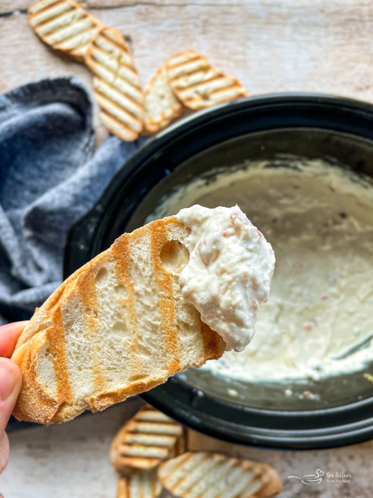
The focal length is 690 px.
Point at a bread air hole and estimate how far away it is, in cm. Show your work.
Location: (174, 256)
Opposite edges: (171, 240), (177, 274)
Apparent size = √((177 - 171)² + (274 - 240)²) = 35 px
Actual size ≈ 1.2 cm
Depth = focal length · actual size / apparent size = 690 · 1.2 / 35 = 23.7 cm
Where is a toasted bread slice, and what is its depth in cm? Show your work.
Location: (112, 329)
Opposite edges: (17, 417), (188, 257)
Apparent size = √((188 - 17)² + (417 - 257)²) = 234 px
Actual size ≈ 8.0 cm
Depth = focal length · actual size / apparent size = 690 · 8.0 / 234 = 23.6 cm
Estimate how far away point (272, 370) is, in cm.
33.8
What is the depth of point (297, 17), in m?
0.353
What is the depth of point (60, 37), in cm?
34.9
